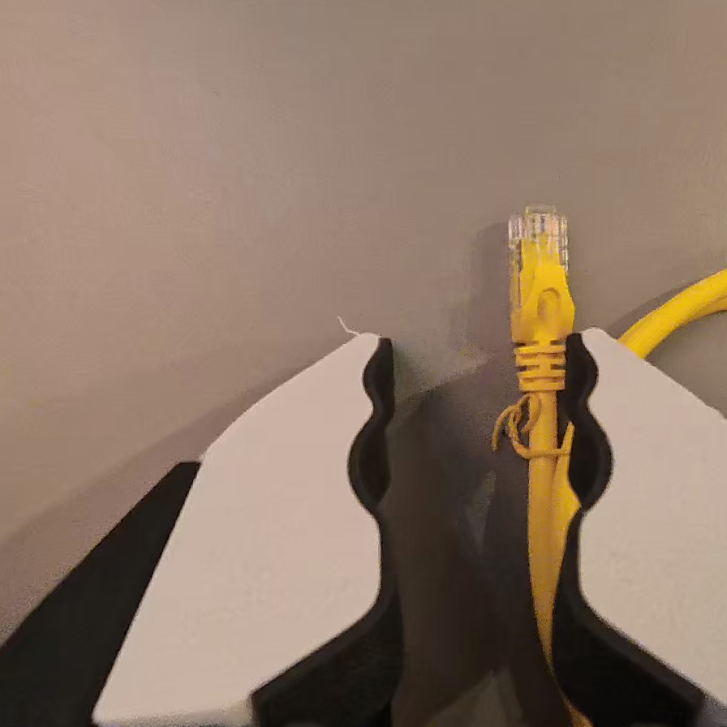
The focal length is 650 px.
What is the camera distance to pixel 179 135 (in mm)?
152

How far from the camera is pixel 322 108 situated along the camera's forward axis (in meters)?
0.15

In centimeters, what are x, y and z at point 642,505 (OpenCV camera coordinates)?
(3.6, 1.8, 7.9)

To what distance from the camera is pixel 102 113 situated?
154 millimetres

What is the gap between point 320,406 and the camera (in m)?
0.11

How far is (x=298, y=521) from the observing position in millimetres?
84

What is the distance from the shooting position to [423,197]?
0.15 metres

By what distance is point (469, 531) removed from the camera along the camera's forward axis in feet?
0.48

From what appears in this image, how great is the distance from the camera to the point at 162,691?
0.219 feet

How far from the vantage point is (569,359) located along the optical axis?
12.2 cm
